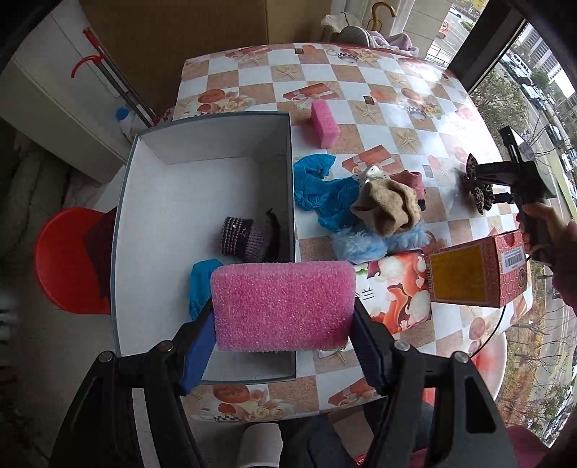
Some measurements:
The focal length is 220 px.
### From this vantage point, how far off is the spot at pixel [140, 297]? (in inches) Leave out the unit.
9.5

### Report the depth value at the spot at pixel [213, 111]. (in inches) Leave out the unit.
13.1

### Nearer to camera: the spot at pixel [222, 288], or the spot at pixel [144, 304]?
spot at pixel [222, 288]

